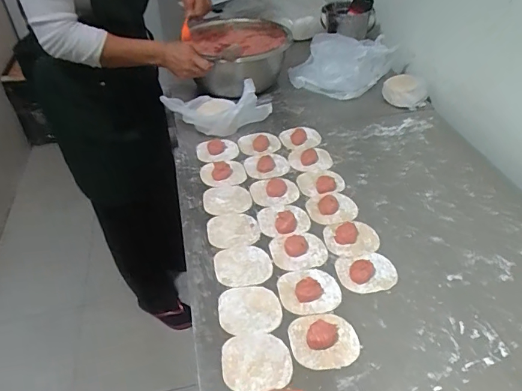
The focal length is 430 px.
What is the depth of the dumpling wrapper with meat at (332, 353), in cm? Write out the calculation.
Edge pixels: (289, 341), (359, 341)
Actual span ~ 9.3 cm
Span in pixels = 359 - 289 = 70 px
Distance = focal length * actual span / span in pixels = 430 * 9.3 / 70 = 57.1 cm
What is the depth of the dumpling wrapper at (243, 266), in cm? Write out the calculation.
Edge pixels: (213, 266), (273, 266)
Actual span ~ 9.3 cm
Span in pixels = 273 - 213 = 60 px
Distance = focal length * actual span / span in pixels = 430 * 9.3 / 60 = 66.7 cm
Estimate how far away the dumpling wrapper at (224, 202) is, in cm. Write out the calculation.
Edge pixels: (202, 203), (252, 198)
Actual span ~ 9.1 cm
Span in pixels = sqrt((252 - 202)**2 + (203 - 198)**2) = 50 px
Distance = focal length * actual span / span in pixels = 430 * 9.1 / 50 = 78.3 cm
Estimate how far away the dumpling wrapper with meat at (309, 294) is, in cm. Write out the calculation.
Edge pixels: (277, 291), (341, 291)
Actual span ~ 9.2 cm
Span in pixels = 341 - 277 = 64 px
Distance = focal length * actual span / span in pixels = 430 * 9.2 / 64 = 61.8 cm
